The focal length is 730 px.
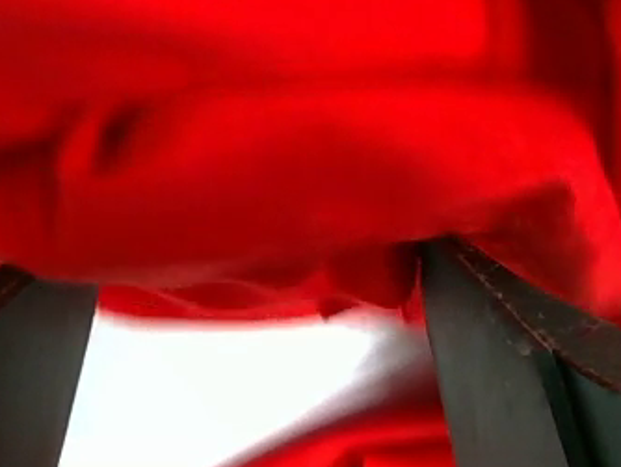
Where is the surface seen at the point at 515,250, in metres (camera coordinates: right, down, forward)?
(0.039, 0.003, 0.139)

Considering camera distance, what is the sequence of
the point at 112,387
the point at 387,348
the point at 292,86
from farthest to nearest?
the point at 387,348 > the point at 112,387 > the point at 292,86

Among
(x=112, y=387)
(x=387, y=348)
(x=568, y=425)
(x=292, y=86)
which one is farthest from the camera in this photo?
(x=387, y=348)

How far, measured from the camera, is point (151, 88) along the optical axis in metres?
0.112

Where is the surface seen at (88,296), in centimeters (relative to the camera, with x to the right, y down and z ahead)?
(-4.3, 1.2, 14.2)

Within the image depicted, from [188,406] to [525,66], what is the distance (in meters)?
0.139

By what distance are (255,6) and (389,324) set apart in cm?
14.0

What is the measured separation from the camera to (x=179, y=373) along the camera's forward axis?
20.6 cm

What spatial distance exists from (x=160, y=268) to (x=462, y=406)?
53 mm

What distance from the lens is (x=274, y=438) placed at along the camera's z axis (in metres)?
0.238

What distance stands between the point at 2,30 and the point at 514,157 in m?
0.082

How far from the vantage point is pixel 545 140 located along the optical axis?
12.1cm

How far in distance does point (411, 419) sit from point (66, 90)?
0.175 meters

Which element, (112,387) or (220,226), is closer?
(220,226)

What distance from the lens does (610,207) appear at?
0.428 feet

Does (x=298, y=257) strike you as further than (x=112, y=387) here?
No

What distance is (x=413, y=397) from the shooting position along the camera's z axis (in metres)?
0.254

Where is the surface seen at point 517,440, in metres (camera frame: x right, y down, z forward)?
(0.025, 0.025, 0.091)

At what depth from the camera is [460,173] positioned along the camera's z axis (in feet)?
0.387

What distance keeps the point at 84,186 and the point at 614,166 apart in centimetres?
9.0

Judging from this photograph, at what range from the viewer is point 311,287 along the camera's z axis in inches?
5.71

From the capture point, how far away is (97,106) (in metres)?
0.114
